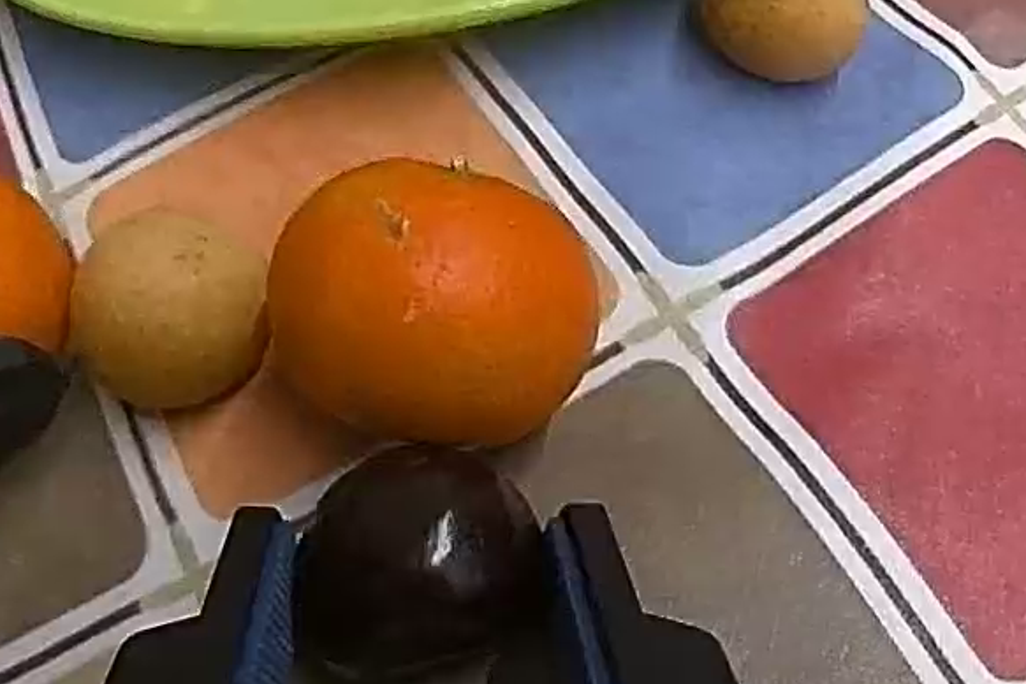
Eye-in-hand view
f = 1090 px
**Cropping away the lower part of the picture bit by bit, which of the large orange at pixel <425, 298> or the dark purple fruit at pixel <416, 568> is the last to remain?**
The large orange

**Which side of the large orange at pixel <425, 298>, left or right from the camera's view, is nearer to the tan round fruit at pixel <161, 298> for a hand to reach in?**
Left

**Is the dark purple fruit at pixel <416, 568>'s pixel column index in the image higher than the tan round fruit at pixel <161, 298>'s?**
Yes

